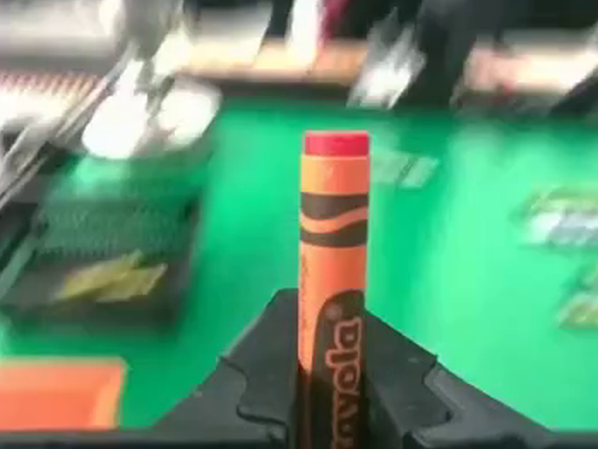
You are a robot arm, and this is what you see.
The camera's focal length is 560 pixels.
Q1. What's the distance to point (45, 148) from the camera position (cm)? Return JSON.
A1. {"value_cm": 53.5}

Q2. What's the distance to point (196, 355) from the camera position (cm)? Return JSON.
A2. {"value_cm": 35.8}

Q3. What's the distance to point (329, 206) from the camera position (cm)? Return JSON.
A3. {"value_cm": 7.0}

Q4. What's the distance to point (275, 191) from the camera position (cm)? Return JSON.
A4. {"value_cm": 50.5}

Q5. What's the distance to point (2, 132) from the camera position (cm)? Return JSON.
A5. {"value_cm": 53.8}

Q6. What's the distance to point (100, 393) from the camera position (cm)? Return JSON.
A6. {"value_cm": 27.4}

